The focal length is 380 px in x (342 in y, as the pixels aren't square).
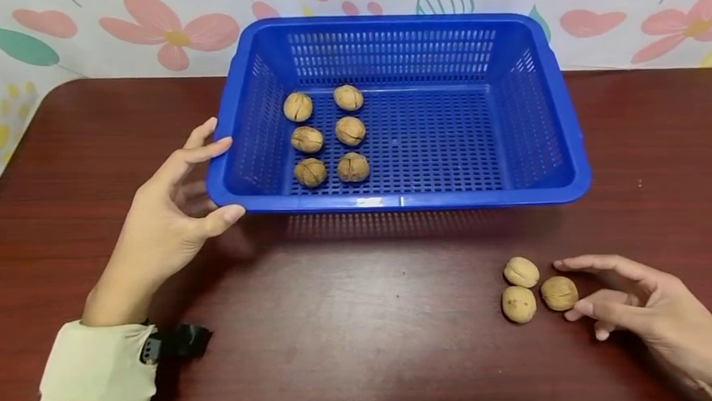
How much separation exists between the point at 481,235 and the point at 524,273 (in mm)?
66

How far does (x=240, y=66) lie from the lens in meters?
0.415

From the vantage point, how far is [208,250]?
1.459ft

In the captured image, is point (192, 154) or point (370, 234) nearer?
point (192, 154)

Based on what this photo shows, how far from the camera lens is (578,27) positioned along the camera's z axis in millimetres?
413

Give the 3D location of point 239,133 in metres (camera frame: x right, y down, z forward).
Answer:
(-0.114, -0.074, 0.389)

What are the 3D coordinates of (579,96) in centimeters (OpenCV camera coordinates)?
(33.6, -17.3, 53.6)

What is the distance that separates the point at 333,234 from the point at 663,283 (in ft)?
1.040

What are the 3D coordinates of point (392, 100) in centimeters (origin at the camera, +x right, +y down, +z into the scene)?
(4.9, -14.9, 50.2)

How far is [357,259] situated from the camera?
16.82 inches

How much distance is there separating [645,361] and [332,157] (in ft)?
1.296

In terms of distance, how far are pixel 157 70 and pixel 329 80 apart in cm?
24.0

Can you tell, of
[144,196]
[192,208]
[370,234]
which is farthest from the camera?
[370,234]

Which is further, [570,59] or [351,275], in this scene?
[570,59]

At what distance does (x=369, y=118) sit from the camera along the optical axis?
49.3 centimetres

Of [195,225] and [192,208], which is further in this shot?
[192,208]

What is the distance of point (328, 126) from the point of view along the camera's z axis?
497mm

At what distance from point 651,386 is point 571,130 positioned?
0.888 feet

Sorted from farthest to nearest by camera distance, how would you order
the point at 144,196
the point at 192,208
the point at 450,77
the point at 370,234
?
the point at 450,77, the point at 370,234, the point at 192,208, the point at 144,196

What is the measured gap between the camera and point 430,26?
449 millimetres

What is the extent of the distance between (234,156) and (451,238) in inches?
9.75

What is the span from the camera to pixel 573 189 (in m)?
0.321

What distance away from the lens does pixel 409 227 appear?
1.433 ft
